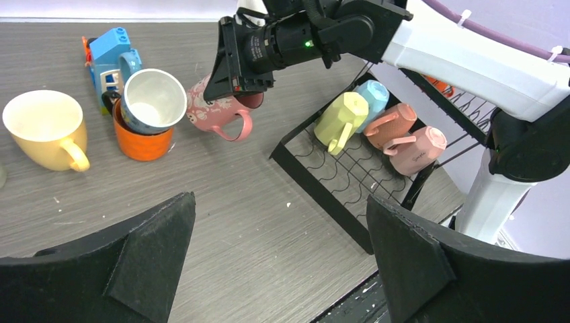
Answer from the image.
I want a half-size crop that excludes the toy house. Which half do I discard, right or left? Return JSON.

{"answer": "left"}

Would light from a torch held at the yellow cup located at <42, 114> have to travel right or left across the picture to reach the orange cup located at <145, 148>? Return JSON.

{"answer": "right"}

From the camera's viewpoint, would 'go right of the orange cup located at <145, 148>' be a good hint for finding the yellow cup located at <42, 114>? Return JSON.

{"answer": "no"}

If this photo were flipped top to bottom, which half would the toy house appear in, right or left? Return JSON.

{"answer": "left"}

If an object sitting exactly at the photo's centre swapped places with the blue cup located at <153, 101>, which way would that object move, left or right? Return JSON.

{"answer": "left"}

